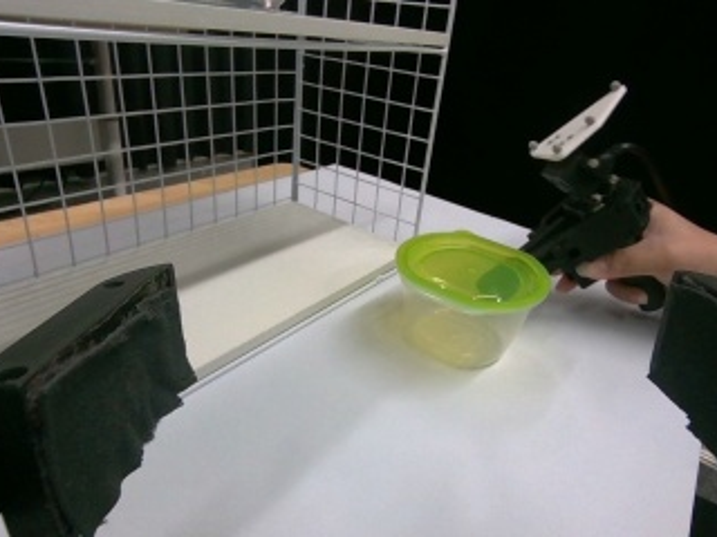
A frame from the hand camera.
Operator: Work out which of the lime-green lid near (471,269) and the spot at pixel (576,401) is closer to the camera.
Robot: The spot at pixel (576,401) is closer.
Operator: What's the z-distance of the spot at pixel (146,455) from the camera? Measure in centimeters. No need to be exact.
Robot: The depth is 24 centimeters.
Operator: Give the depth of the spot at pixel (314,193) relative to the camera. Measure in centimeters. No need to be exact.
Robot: Approximately 59 centimeters.
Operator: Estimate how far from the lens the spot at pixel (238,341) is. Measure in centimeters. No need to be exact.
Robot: Roughly 31 centimeters.
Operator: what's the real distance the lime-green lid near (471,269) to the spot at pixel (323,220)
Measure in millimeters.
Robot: roughly 180 millimeters
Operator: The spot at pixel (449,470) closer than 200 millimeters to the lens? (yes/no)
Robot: no
